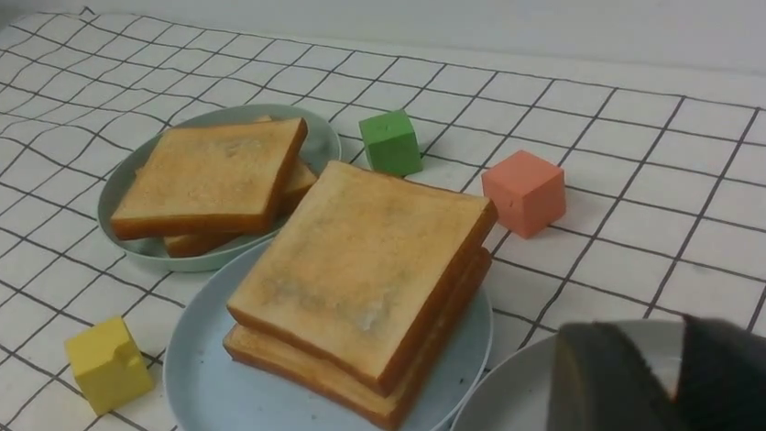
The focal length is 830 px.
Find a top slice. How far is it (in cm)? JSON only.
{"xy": [352, 280], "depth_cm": 44.5}
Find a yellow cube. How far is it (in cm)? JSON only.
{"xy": [107, 364], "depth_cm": 46.3}
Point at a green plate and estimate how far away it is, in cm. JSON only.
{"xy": [322, 144], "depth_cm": 63.0}
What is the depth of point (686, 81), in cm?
60.4
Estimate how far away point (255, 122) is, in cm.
63.0
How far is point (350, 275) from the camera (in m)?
0.448
